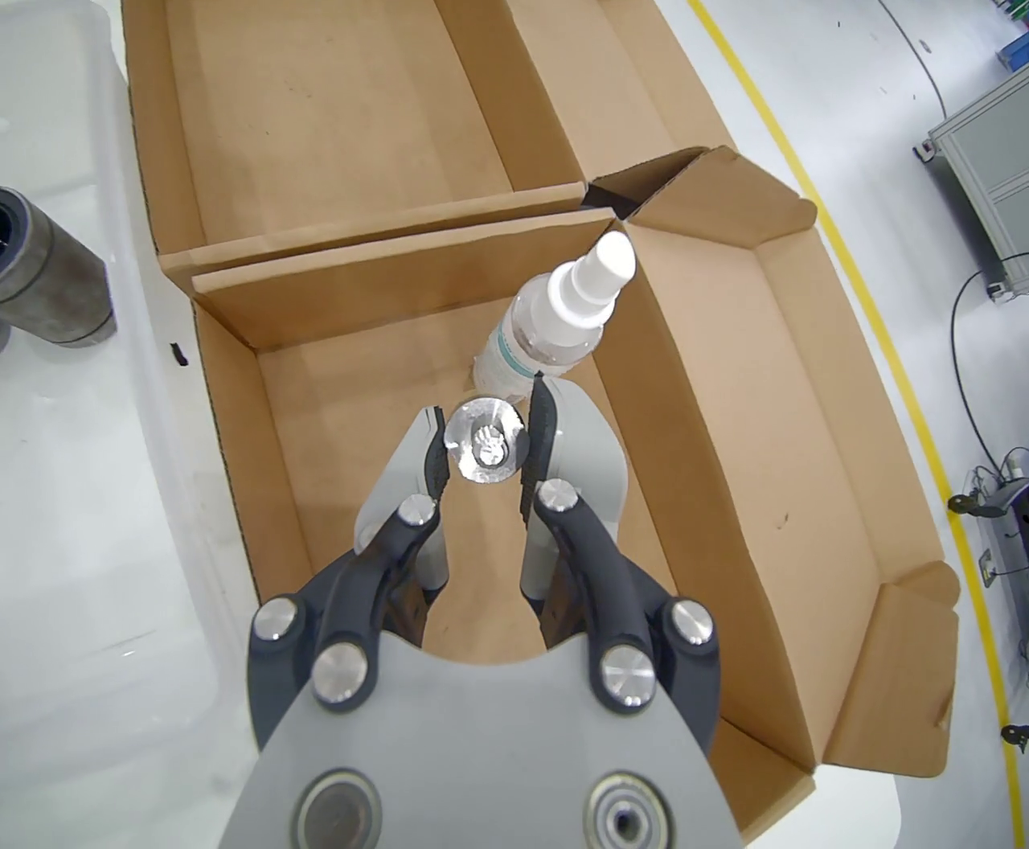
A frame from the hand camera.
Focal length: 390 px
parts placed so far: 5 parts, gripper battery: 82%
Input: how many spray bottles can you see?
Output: just one
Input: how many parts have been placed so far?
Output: 5 parts have been placed so far.
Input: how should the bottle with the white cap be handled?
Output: gently and upright, without squeezing it
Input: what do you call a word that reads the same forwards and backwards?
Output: it's called a palindrome.
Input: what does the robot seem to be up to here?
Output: moving a round metal part at a cardboard box
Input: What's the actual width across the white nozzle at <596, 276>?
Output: It measures about 1.7 centimetres.
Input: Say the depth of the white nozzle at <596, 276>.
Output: 11.9 centimetres or so.
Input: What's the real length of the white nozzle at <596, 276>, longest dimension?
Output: Roughly 3.2 centimetres.
